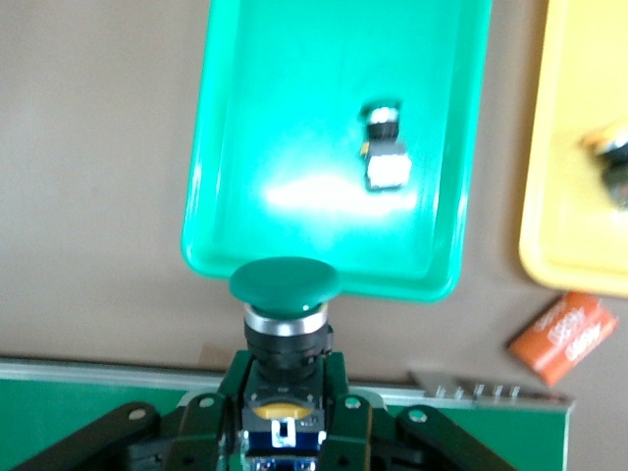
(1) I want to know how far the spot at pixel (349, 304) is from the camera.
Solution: 14.3 in.
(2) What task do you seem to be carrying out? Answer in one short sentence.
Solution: You seem to be sorting push buttons into coloured trays.
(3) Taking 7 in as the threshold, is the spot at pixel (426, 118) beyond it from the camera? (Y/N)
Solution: Y.
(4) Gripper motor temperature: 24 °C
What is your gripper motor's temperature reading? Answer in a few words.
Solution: 24 °C
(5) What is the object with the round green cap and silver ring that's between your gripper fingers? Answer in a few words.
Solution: A green push button
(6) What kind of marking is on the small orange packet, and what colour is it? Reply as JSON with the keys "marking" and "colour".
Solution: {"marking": "lettering", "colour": "white"}
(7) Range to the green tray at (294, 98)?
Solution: 14.3 in.
